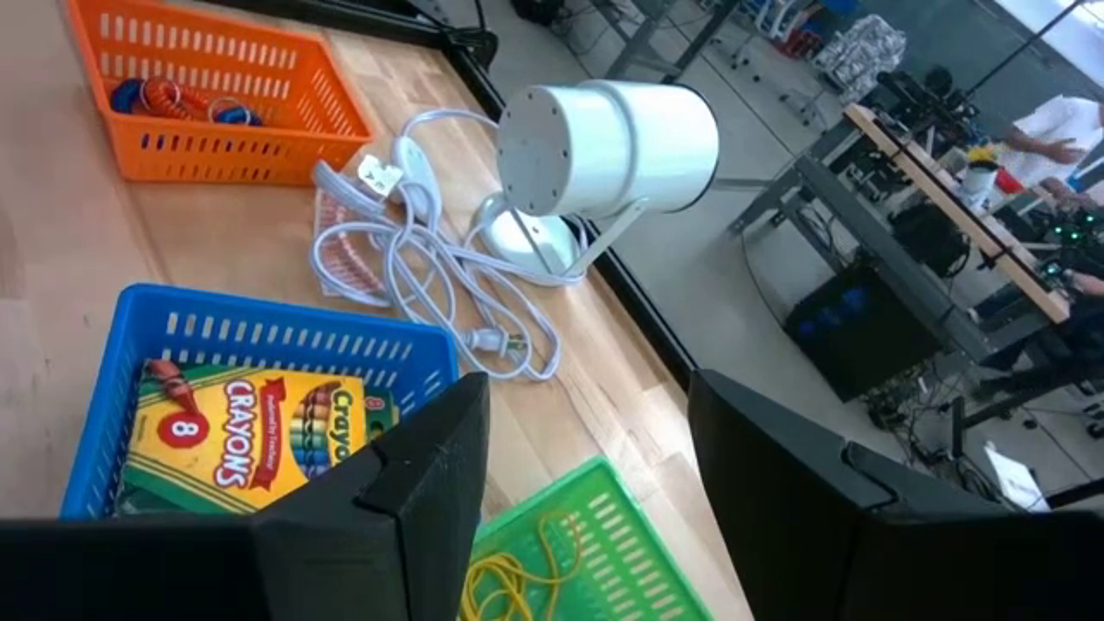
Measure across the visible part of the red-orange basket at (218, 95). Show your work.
True size ≈ 15.0 cm
Opposite edges: (91, 88), (354, 97)
Size in pixels = √((354 − 91)² + (97 − 88)²) = 263 px
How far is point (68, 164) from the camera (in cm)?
31.3
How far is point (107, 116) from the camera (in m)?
0.288
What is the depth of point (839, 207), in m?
2.597
